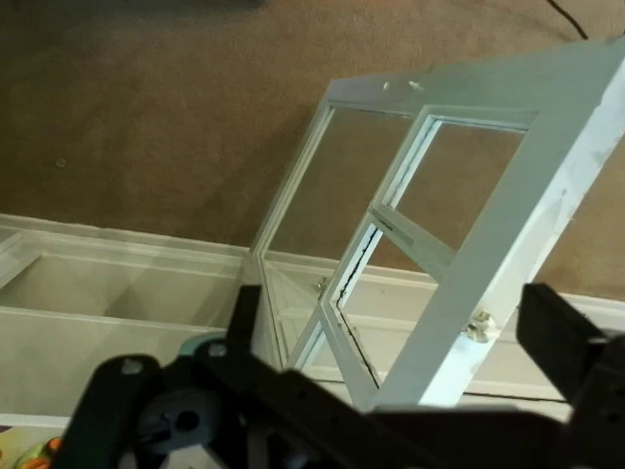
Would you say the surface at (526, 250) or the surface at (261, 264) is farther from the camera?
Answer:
the surface at (261, 264)
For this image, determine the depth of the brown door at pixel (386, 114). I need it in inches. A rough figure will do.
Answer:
I can't find the brown door in this picture.
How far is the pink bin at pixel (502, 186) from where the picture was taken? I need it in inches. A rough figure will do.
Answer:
This image doesn't seem to have a pink bin in it.
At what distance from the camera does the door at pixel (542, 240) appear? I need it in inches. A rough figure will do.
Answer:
12 inches
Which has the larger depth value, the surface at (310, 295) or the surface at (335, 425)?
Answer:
the surface at (310, 295)
